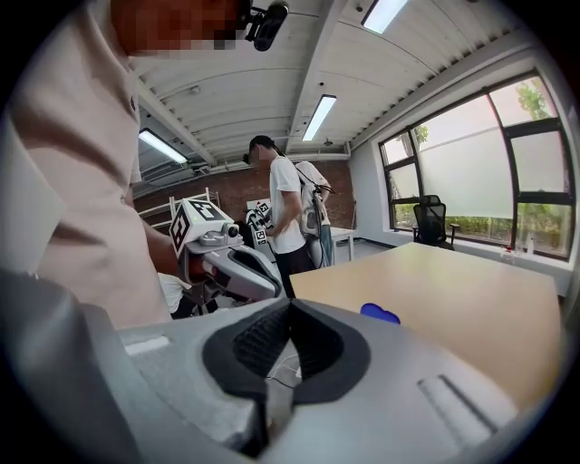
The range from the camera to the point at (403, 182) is 2.57 meters.
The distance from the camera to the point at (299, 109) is 1.74 meters.
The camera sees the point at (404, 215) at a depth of 2.77 meters.
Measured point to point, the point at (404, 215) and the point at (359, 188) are 1.51 meters apart.
